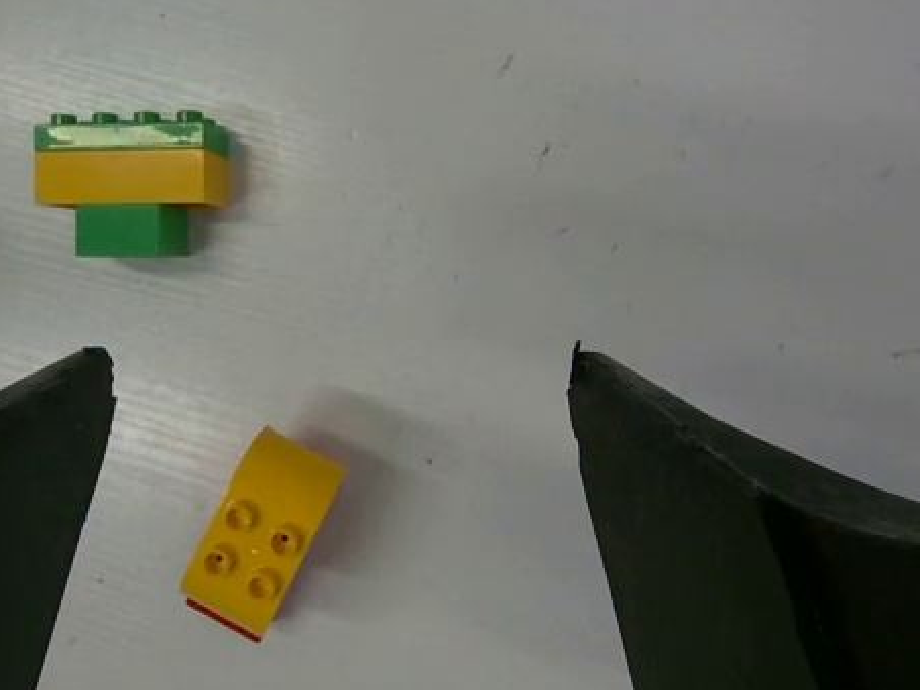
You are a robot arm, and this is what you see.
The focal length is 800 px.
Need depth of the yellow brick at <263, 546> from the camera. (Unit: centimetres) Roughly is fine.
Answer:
It's about 25 cm away.
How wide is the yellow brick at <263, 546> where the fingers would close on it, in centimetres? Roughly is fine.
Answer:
Best guess: 3 cm.
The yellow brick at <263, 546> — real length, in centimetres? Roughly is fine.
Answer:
It comes to about 6 cm.
